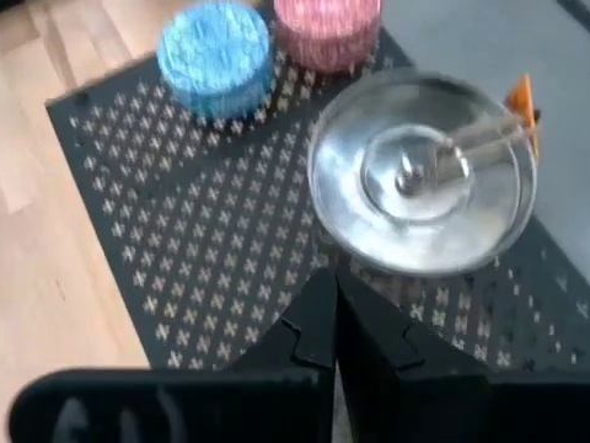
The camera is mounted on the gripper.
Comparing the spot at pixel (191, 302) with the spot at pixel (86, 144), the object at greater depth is the spot at pixel (86, 144).
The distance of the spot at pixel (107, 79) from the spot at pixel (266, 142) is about 114 mm.
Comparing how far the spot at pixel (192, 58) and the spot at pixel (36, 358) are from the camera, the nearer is the spot at pixel (192, 58).
